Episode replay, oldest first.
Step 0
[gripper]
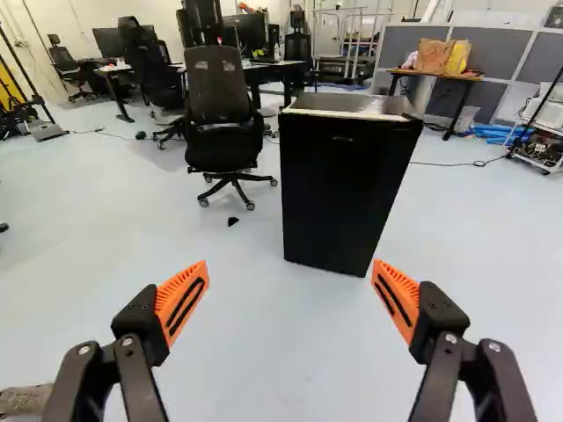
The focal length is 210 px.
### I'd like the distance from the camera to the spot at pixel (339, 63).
Around 5.1 m.

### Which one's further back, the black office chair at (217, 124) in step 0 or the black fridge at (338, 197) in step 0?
I'd go with the black office chair.

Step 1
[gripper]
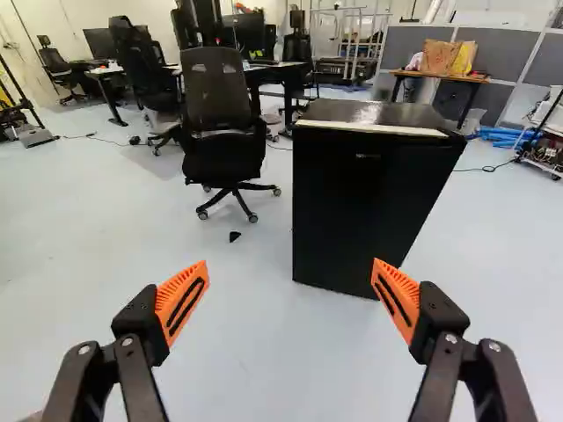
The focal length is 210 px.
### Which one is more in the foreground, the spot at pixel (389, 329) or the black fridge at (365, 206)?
It looks like the black fridge at (365, 206) is nearer.

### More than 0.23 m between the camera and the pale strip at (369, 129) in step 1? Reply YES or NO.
YES.

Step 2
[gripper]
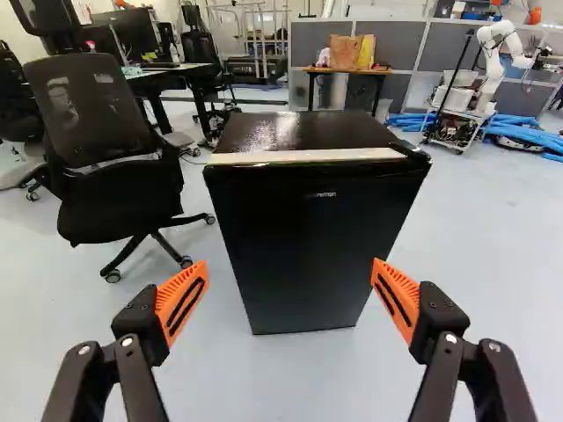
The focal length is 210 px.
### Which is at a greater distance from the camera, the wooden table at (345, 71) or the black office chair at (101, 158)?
It's the wooden table.

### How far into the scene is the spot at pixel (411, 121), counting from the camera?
The spot at pixel (411, 121) sits about 2.8 m away.

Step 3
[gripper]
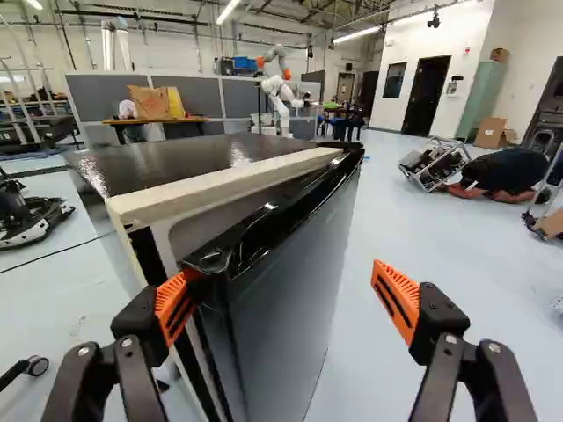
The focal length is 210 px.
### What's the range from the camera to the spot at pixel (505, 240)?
The spot at pixel (505, 240) sits about 1.6 m away.

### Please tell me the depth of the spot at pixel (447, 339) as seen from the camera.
It's roughly 0.1 m from the lens.

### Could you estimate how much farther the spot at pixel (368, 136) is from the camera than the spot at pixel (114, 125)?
I'd say 4.2 m.

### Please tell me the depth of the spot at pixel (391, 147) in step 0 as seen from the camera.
It's roughly 0.7 m from the lens.

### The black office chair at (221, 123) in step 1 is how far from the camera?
It's about 1.3 m away.

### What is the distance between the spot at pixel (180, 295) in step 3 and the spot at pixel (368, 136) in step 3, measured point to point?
My estimate is 7.2 m.

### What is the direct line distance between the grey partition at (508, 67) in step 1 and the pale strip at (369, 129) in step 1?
I get 3.1 m.

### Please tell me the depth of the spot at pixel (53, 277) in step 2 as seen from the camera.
Its depth is about 1.1 m.

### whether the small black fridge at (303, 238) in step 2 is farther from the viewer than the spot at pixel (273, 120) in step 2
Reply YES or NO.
NO.

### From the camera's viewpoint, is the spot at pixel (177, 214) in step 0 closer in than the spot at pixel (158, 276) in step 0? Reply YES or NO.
NO.

